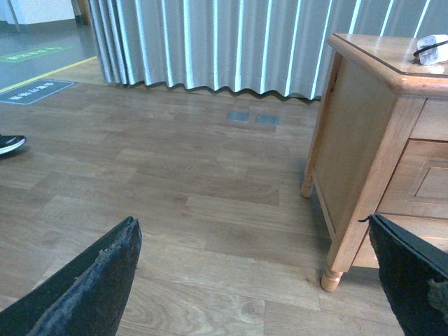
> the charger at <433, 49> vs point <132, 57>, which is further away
point <132, 57>
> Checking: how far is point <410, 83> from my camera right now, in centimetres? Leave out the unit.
36.3
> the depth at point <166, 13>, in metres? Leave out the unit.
1.644
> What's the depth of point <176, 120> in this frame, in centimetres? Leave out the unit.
148.6
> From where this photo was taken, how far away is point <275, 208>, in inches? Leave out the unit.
36.6
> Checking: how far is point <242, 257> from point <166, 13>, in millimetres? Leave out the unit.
1522
